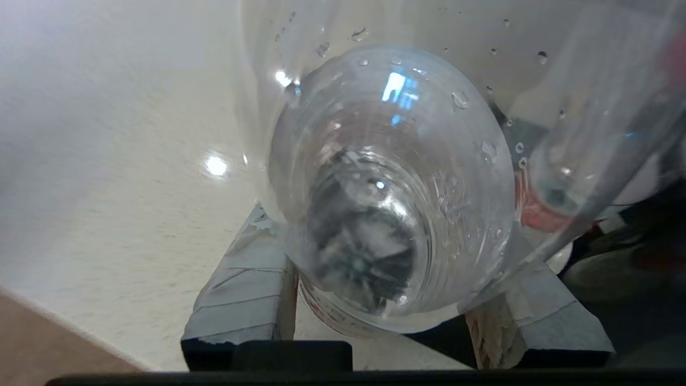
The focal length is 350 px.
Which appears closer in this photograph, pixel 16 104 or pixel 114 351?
pixel 114 351

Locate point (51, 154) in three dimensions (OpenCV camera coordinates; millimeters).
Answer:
(-304, -41, 355)

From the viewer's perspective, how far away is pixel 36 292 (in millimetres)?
295

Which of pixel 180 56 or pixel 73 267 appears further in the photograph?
pixel 180 56

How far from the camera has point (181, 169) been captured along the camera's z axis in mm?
349

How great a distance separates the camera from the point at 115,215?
327mm

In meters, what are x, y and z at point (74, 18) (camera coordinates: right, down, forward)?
(-0.351, -0.229, 0.446)

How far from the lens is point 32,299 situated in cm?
29.3

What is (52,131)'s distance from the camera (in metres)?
0.367

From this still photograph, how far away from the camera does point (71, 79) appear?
0.400 metres

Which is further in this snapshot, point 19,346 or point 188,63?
point 188,63

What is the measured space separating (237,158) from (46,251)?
0.618 feet

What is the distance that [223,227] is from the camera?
1.055 ft

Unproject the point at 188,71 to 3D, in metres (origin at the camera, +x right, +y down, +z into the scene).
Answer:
(-0.185, -0.146, 0.408)

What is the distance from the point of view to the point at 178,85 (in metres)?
0.397

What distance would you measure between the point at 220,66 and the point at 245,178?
0.526 feet

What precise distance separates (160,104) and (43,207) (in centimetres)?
15.2

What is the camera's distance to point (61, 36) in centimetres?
43.0

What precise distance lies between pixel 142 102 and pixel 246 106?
11.9cm

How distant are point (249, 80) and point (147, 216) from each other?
0.186m

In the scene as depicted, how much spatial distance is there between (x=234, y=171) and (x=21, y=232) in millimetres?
200
